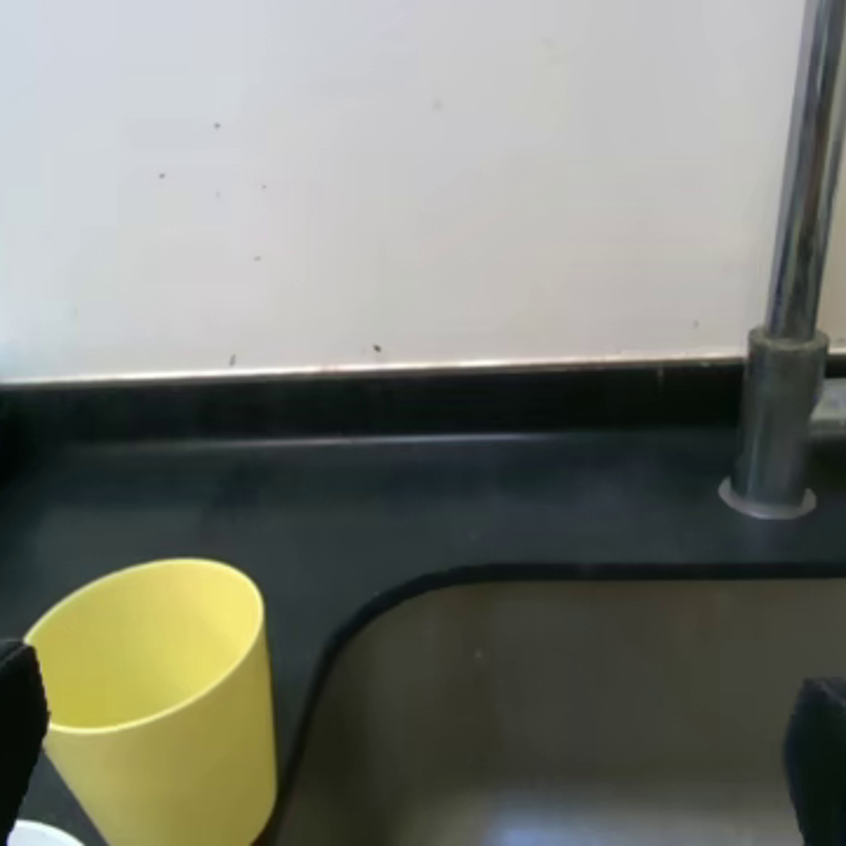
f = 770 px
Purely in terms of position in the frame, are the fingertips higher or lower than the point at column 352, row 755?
Higher
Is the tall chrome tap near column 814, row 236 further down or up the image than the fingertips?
Up
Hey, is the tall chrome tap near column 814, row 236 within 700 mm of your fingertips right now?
Yes
